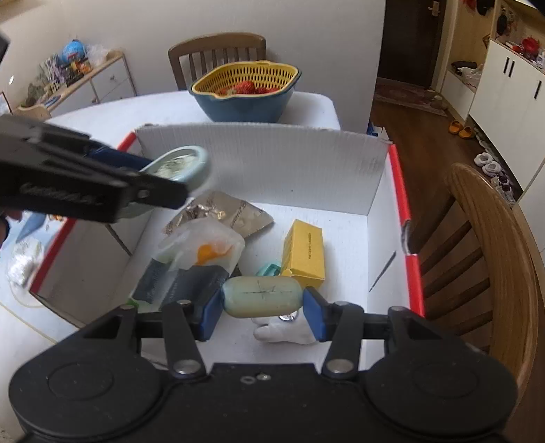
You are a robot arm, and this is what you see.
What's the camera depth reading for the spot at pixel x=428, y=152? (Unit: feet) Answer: 5.4 feet.
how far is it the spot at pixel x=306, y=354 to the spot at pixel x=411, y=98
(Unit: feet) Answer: 9.0 feet.
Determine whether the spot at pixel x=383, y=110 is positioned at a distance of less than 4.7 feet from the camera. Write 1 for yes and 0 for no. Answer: 0
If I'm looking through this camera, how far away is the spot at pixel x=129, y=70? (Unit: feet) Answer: 3.6 feet.
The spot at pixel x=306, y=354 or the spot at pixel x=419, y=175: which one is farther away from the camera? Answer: The spot at pixel x=419, y=175.
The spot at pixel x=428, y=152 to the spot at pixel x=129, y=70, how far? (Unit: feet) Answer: 6.7 feet.
